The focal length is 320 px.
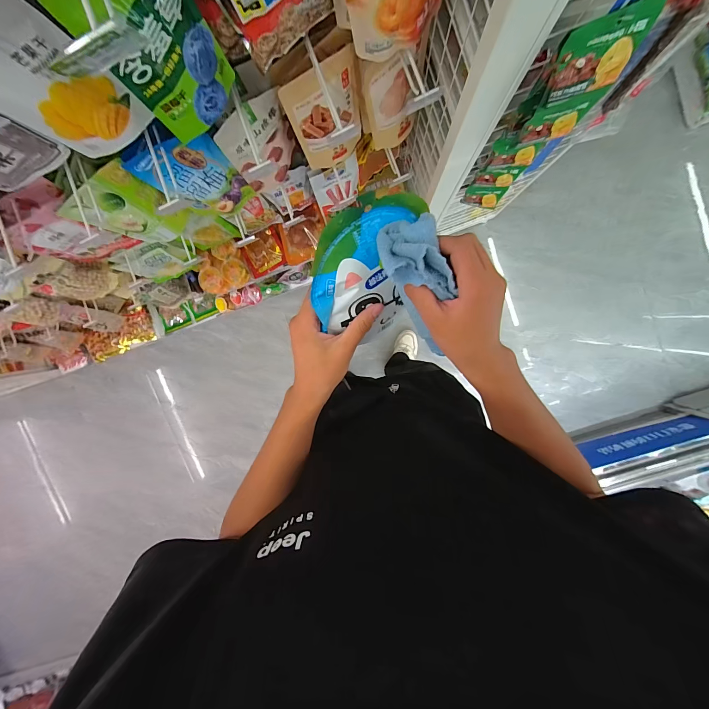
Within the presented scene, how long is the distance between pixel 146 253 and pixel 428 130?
0.832 metres

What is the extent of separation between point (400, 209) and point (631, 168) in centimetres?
164.5

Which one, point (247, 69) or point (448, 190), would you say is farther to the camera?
point (448, 190)

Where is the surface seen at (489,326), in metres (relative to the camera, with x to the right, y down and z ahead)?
(0.135, -0.027, 0.314)

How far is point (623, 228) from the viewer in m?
1.367

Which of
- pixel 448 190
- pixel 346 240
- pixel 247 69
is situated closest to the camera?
pixel 346 240

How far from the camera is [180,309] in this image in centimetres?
149.4

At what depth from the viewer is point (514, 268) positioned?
150.0cm

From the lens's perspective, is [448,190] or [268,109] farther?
[448,190]

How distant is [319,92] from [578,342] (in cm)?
152.9

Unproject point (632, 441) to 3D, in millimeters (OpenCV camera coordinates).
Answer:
(1133, 354, 1289)

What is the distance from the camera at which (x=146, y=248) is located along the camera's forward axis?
91.7cm

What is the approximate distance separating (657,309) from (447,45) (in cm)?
155.0

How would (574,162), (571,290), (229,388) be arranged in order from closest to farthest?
1. (574,162)
2. (571,290)
3. (229,388)

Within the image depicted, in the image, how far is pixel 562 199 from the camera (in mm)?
1349

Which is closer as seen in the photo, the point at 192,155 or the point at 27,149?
the point at 27,149

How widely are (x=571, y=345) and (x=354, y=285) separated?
159.0 cm

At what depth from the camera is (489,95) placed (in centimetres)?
45.7

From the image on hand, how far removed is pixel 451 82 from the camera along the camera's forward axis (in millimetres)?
571

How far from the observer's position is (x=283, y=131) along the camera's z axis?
680mm

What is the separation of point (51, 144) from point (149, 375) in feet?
4.493

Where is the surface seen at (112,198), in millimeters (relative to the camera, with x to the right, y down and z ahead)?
(-503, -324, 657)

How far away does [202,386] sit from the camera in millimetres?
1723
